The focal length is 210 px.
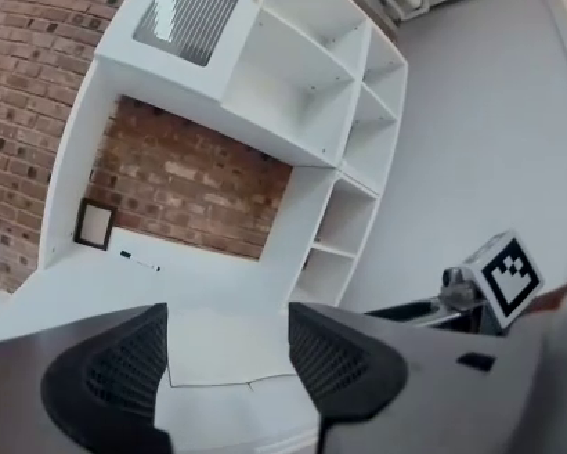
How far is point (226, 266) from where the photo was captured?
0.808 meters

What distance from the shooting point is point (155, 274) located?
0.571 meters

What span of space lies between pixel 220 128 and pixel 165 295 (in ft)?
1.772

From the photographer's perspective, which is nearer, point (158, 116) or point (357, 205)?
point (158, 116)

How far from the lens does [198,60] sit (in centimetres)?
35.2

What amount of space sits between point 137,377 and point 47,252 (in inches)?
21.57

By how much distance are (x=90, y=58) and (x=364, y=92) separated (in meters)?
1.015

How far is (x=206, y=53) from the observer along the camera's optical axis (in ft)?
1.168

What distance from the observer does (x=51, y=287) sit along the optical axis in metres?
0.281

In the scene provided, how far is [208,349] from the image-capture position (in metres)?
0.402

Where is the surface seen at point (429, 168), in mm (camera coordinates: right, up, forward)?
(774, 282, 1006)

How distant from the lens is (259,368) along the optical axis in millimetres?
417

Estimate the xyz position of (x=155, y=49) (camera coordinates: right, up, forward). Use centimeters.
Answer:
(-25.3, 37.7, 29.2)

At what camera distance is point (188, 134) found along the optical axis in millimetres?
661

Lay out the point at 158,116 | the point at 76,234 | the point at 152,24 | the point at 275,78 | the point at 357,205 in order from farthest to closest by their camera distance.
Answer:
the point at 357,205 > the point at 275,78 > the point at 158,116 > the point at 76,234 > the point at 152,24

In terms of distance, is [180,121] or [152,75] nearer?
[152,75]

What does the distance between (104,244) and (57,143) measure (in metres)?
0.410

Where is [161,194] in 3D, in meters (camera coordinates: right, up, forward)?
(-0.444, 0.114, 0.670)

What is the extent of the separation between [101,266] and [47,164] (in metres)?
0.446

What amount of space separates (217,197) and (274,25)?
2.073ft

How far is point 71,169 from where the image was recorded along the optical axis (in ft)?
1.067

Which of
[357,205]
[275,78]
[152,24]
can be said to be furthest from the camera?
[357,205]

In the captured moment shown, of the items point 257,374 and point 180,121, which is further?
point 180,121
